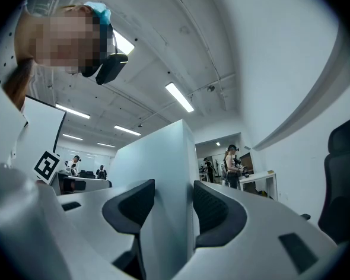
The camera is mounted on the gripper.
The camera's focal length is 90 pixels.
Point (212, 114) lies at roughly 11.3 ft from the camera.
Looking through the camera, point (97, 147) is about 16.5 ft away.
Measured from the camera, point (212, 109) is 11.0 ft away.
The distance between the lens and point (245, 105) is 6.2 ft.
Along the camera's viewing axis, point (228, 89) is 6.9 ft out.
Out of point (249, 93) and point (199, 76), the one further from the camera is point (199, 76).
